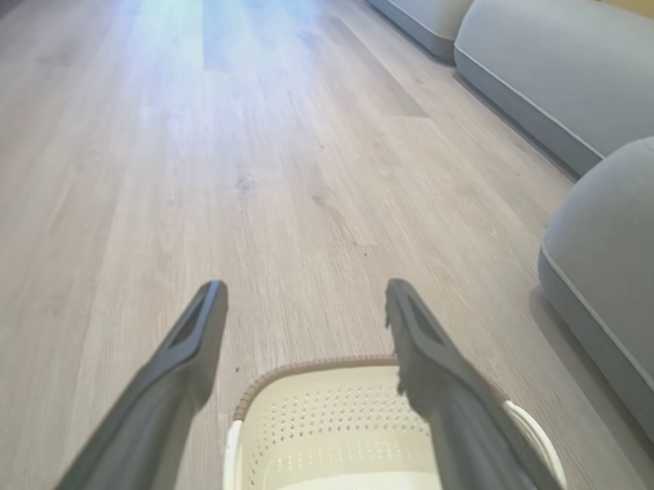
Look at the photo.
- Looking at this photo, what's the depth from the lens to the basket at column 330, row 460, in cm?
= 50.5
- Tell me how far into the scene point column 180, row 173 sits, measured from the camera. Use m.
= 0.935
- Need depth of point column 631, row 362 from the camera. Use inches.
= 22.0
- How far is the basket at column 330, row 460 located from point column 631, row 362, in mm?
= 439
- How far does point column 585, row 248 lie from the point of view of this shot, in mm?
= 630
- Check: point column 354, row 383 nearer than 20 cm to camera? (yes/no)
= no
